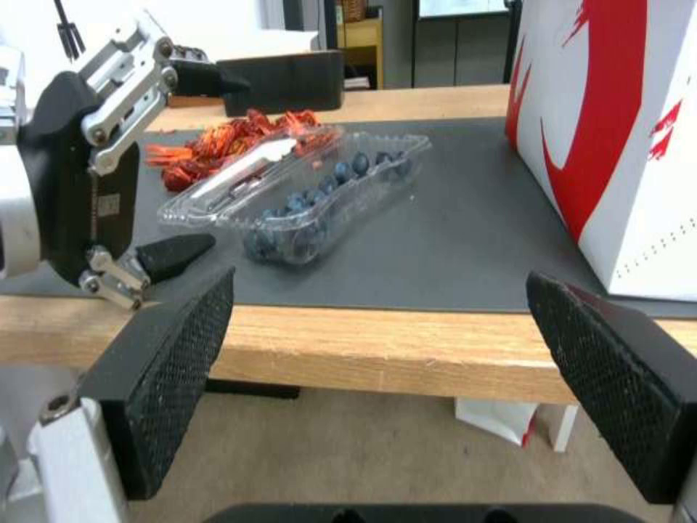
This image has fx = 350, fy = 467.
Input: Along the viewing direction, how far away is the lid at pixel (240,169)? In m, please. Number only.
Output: 0.350
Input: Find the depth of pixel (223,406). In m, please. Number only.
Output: 1.197
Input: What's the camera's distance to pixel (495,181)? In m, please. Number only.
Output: 0.369
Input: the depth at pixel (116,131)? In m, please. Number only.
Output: 0.175
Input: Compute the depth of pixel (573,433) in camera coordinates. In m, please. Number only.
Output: 1.024
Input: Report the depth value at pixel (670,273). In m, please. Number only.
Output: 0.209
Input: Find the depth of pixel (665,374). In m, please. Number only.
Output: 0.071
